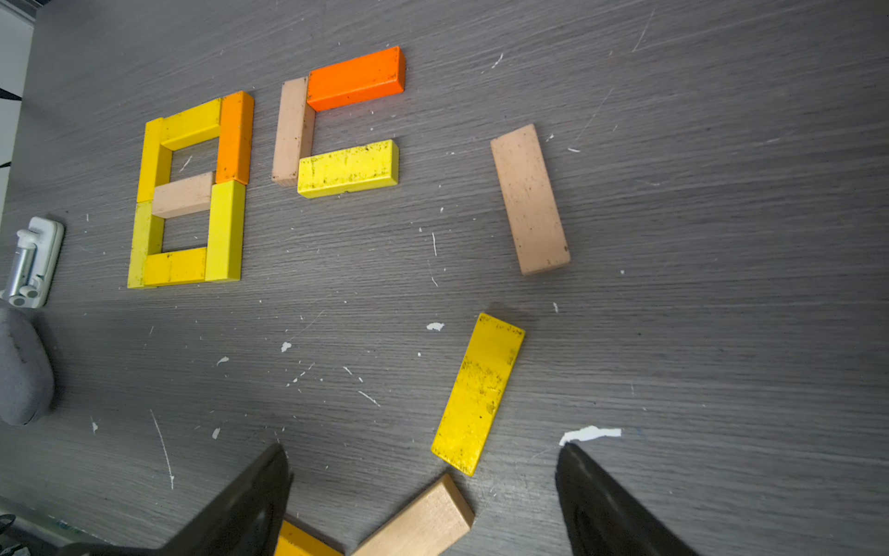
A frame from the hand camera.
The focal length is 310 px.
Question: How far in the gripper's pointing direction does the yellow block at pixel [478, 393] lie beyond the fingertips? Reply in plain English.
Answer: The fingertips would draw level with the yellow block at pixel [478, 393] after a forward move of 3.3 in.

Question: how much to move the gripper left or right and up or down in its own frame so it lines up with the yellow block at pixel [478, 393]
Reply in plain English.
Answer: The in-plane displacement from the gripper axis to the yellow block at pixel [478, 393] amounts to 1.2 in to the right and 2.4 in down.

